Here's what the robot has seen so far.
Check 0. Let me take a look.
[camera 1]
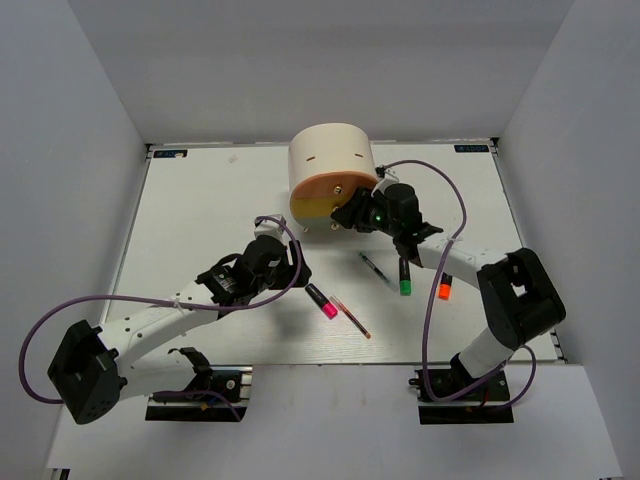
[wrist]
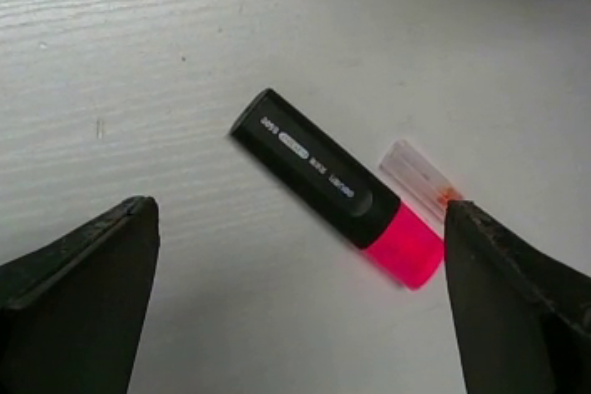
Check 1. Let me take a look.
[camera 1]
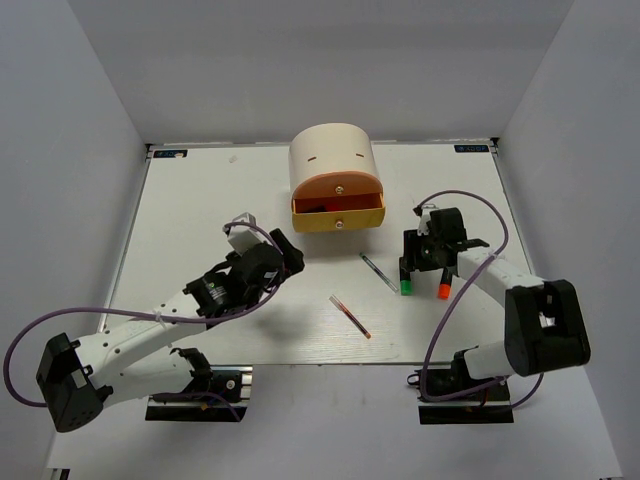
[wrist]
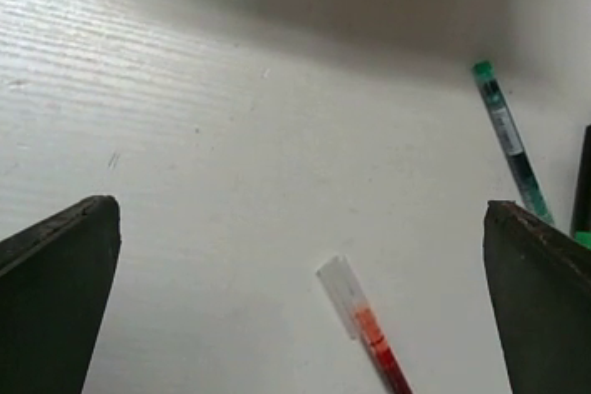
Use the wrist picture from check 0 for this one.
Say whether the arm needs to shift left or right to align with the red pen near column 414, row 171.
Aligning the TCP with the red pen near column 414, row 171 requires a shift to the right.
